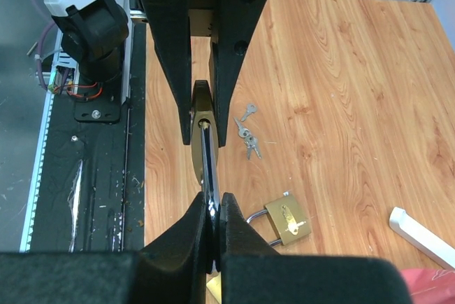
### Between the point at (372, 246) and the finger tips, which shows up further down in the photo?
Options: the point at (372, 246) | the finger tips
the point at (372, 246)

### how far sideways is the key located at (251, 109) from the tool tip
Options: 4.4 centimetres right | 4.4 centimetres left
4.4 centimetres right

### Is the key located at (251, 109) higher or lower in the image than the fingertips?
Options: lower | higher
higher

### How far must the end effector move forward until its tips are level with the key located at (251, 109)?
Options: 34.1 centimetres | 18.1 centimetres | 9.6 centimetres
34.1 centimetres

